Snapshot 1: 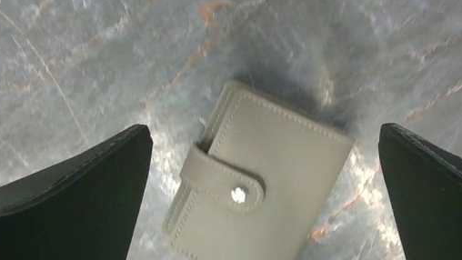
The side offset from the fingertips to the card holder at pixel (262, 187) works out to 2 mm left.
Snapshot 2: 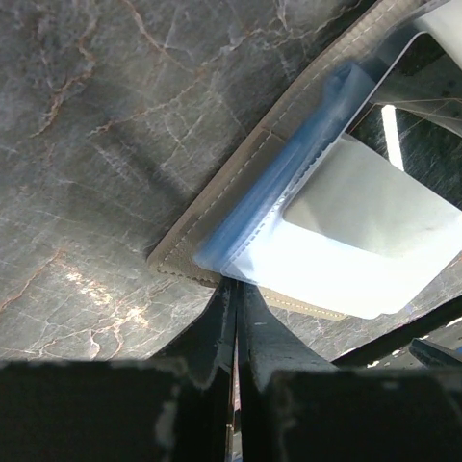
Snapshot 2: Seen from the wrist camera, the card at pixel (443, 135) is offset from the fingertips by 59 mm right.
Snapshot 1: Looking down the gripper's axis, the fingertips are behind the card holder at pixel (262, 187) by 14 mm.
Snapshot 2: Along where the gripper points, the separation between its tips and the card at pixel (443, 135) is 14 mm.
